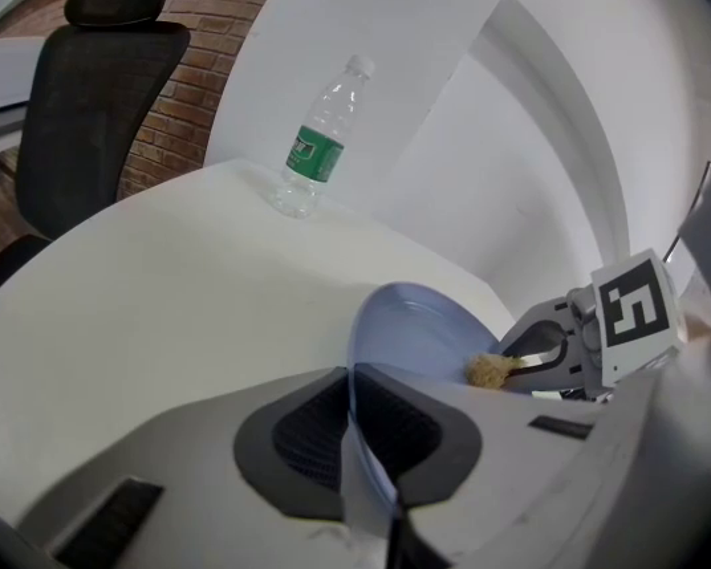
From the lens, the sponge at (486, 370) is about 18 centimetres away.
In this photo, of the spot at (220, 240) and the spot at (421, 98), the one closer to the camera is the spot at (220, 240).
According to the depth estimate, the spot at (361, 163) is 37 centimetres from the camera.
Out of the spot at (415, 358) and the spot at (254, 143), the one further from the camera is the spot at (254, 143).
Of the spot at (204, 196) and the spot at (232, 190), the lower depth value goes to the spot at (204, 196).
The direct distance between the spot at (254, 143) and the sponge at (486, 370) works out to 52 centimetres.
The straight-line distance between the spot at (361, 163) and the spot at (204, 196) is 30 centimetres.
